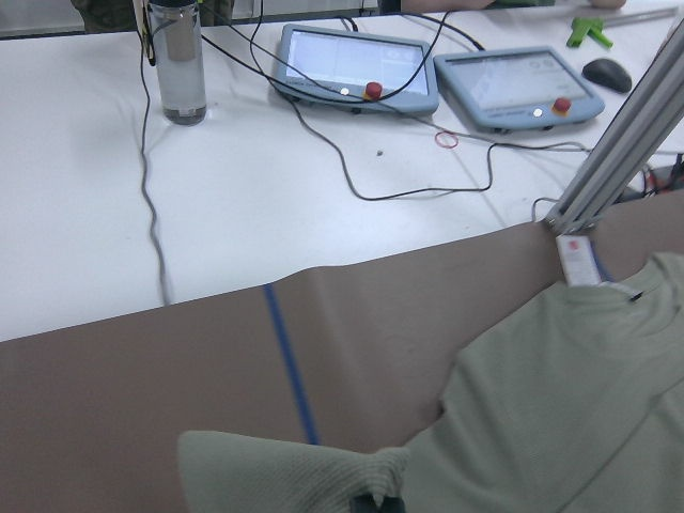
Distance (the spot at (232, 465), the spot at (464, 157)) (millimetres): 760
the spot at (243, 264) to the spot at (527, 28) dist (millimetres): 970
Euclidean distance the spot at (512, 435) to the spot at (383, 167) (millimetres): 490
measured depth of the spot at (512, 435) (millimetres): 459
